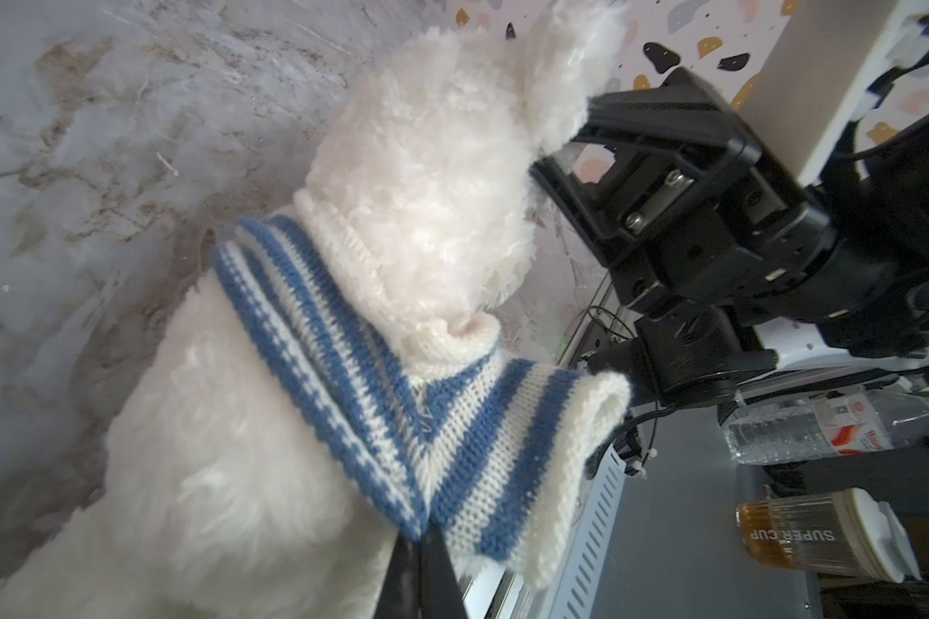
> How far is the striped shirt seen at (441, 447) from the end effector fingertips (centimetres)?
2.6 centimetres
